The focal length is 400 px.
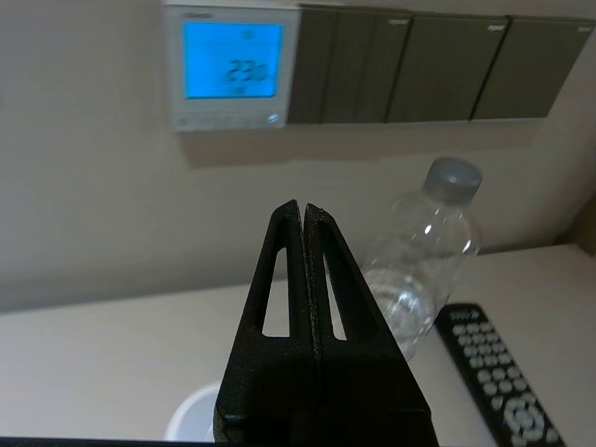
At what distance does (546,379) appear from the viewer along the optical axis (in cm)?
38.9

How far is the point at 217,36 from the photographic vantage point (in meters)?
0.267

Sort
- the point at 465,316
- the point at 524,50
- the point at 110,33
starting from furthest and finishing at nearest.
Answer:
the point at 465,316 > the point at 524,50 > the point at 110,33

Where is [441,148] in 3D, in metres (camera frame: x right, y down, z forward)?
(0.141, -0.075, 0.412)

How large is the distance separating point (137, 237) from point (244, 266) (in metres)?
0.121

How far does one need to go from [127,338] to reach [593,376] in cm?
44.1

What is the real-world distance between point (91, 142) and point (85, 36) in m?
0.081

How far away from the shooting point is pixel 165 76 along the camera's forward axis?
0.291 metres

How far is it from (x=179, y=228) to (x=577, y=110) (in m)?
0.416

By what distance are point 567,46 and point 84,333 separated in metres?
0.490

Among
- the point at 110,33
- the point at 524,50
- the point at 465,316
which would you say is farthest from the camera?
the point at 465,316

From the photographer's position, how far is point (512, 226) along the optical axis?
0.529m

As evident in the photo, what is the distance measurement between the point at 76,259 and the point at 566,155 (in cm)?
53.3

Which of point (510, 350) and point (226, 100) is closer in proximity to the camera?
point (226, 100)

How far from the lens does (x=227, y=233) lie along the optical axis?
16.04 inches

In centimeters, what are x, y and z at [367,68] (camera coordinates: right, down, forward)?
(5.3, -12.0, 31.7)

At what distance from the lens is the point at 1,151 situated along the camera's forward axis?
11.50 inches

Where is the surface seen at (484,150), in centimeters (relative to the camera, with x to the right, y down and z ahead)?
(19.2, -7.5, 43.0)

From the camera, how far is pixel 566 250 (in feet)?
1.729

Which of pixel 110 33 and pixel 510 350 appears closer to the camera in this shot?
pixel 110 33

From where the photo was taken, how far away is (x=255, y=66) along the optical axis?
11.36 inches

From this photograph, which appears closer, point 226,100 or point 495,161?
point 226,100

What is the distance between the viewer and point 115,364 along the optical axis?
335 mm
